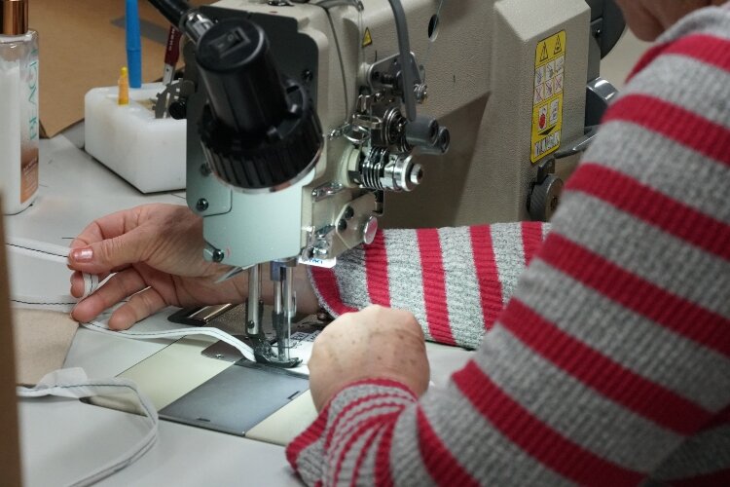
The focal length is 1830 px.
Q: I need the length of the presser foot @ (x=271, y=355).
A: 0.05 m
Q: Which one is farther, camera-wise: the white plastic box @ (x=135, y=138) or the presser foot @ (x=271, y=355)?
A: the white plastic box
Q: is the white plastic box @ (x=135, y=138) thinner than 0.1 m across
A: no
